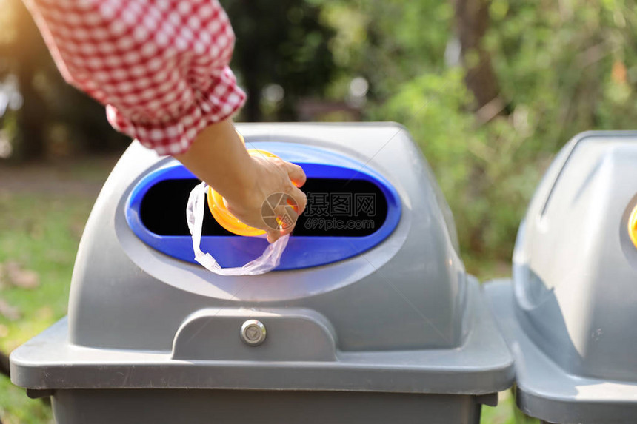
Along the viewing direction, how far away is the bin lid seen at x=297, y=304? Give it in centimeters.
98.3 cm
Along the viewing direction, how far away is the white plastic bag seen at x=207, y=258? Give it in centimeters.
98.5 cm
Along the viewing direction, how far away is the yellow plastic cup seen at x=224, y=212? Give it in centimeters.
99.9 cm
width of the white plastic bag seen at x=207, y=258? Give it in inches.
4.2 in
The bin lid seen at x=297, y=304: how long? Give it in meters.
0.489 m
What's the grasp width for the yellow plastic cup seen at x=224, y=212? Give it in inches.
3.6 in
